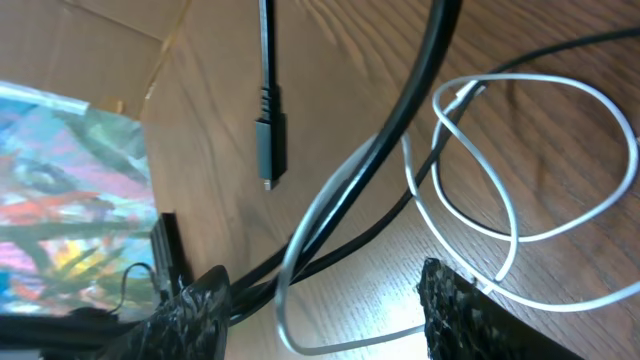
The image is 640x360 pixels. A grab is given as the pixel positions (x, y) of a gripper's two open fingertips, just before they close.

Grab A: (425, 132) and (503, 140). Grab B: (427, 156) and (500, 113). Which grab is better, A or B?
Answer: B

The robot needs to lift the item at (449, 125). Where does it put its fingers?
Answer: [[443, 150], [484, 126]]

